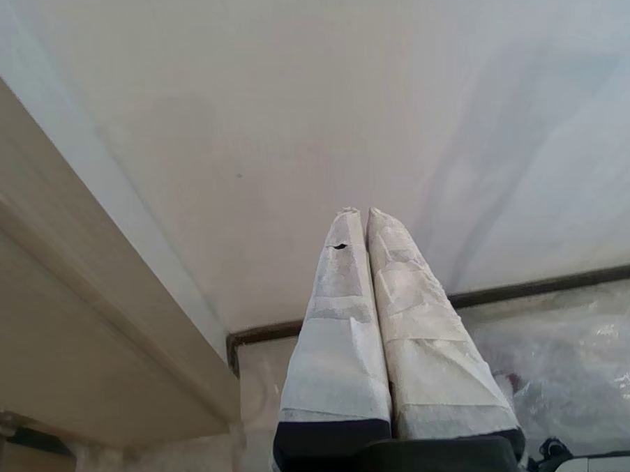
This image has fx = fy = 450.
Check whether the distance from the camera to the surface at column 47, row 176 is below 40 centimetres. yes
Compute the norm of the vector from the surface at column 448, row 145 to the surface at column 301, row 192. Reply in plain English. Around 16.7 centimetres, point to point.
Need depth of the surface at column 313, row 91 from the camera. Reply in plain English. It's about 40.4 centimetres away.
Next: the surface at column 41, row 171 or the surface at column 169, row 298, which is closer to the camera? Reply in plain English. The surface at column 41, row 171 is closer to the camera.
